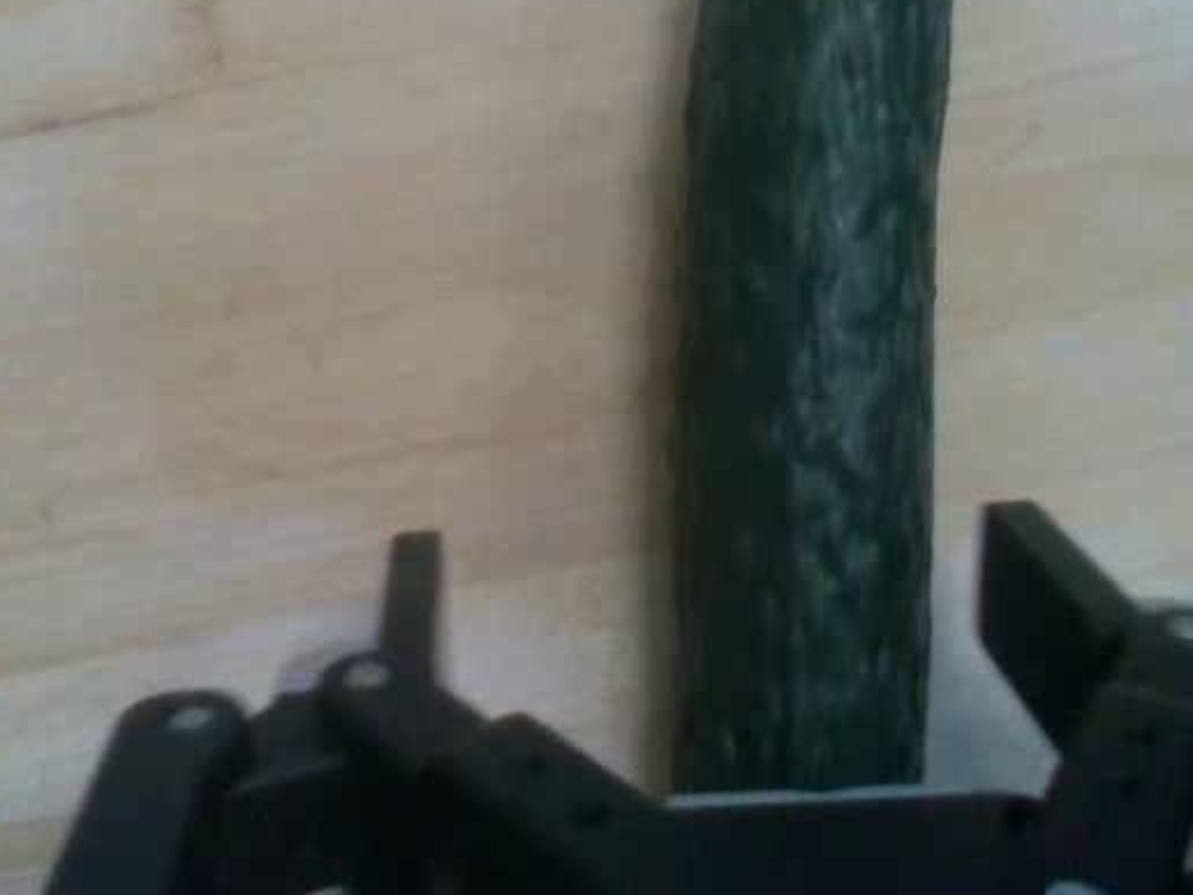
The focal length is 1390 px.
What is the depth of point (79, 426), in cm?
24.3
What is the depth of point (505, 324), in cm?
23.6
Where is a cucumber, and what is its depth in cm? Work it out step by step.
Pixel: (805, 287)
Endpoints: (679, 282), (933, 292)
Apparent size = sqrt((933 - 679)^2 + (292 - 282)^2) = 254 px
True size ≈ 3.5 cm
Depth = focal length * true size / apparent size = 1390 * 3.5 / 254 = 19.2 cm
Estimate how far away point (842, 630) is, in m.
0.183
